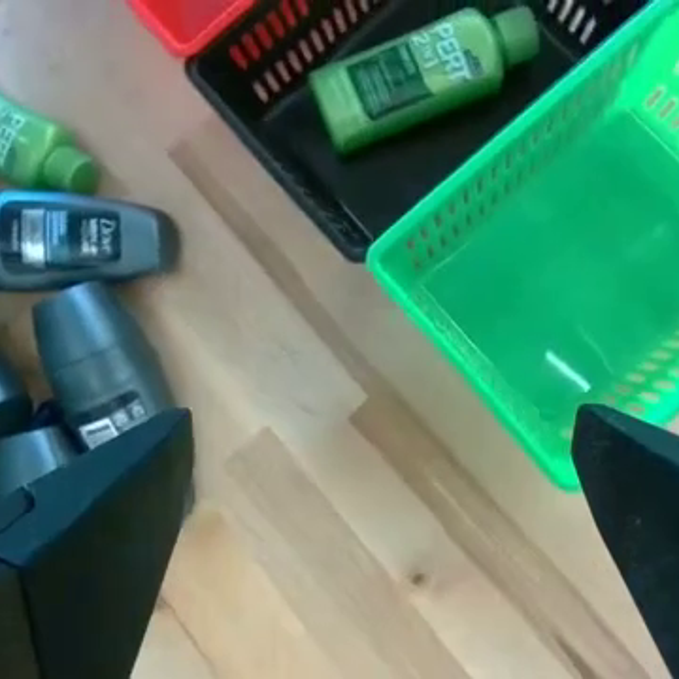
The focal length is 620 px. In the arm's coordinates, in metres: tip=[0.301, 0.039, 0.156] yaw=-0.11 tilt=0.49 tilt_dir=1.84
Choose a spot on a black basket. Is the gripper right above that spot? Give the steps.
Black basket: at (291, 36)
Where the gripper would land: (436, 415)
Offset right in the picture ≈ -0.059 m
Offset up in the picture ≈ 0.164 m
Picture right, in the arm's axes = (cos(yaw), sin(yaw)) = (cos(-0.11), sin(-0.11)) = (0.994, -0.110)
Picture up, in the arm's axes = (-sin(yaw), cos(yaw)) = (0.110, 0.994)
Move = offset right × picture right + offset up × picture up = -0.059 × (0.994, -0.110) + 0.164 × (0.110, 0.994) = (-0.041, 0.170) m
Goal = tip + move = (0.301, 0.039) + (-0.041, 0.170) = (0.260, 0.209) m
Length of the move = √((-0.041)² + 0.170²) = 0.175 m
Lined up (within 0.02 m)? 0.175 ≥ 0.02, so no
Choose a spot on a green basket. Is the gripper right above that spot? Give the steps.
Green basket: at (672, 204)
Where the gripper would land: (436, 415)
Offset right in the picture ≈ 0.102 m
Offset up in the picture ≈ 0.091 m
Picture right, in the arm's axes = (cos(yaw), sin(yaw)) = (cos(-0.11), sin(-0.11)) = (0.994, -0.110)
Picture up, in the arm's axes = (-sin(yaw), cos(yaw)) = (0.110, 0.994)
Move = offset right × picture right + offset up × picture up = 0.102 × (0.994, -0.110) + 0.091 × (0.110, 0.994) = (0.111, 0.079) m
Goal = tip + move = (0.301, 0.039) + (0.111, 0.079) = (0.412, 0.118) m
Length of the move = √(0.111² + 0.079²) = 0.136 m
Lined up (within 0.02 m)? 0.136 ≥ 0.02, so no
